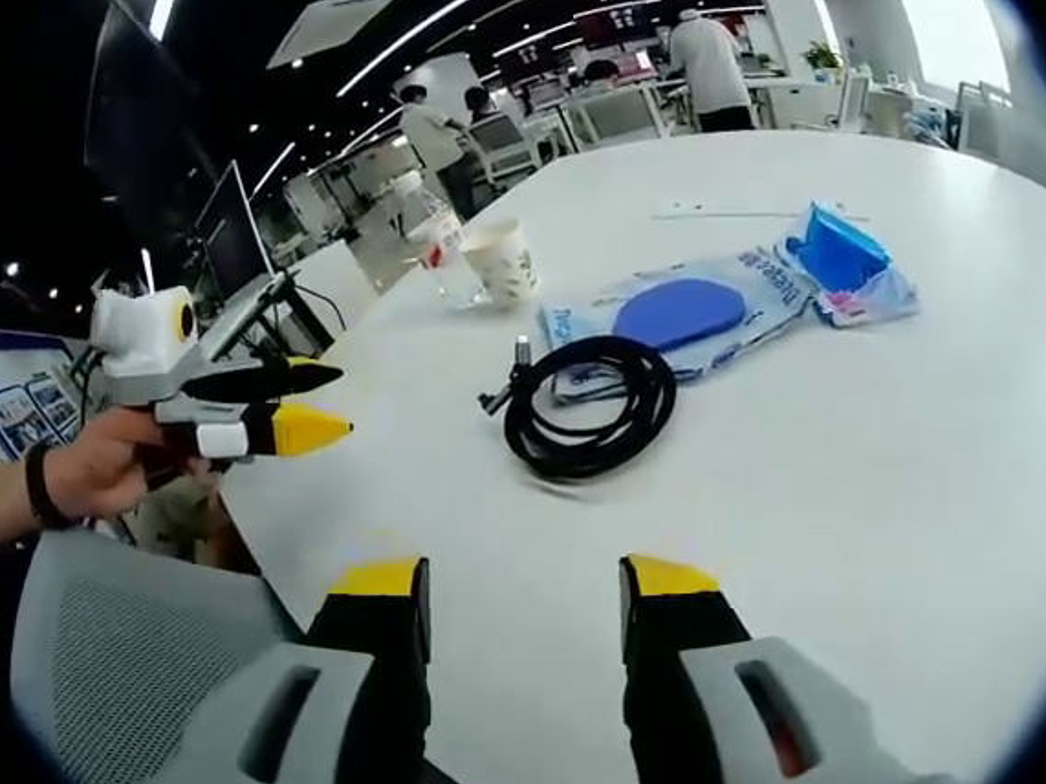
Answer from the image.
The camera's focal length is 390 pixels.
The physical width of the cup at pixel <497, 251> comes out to 5 cm.
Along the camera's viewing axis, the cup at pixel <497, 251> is 36 cm out.
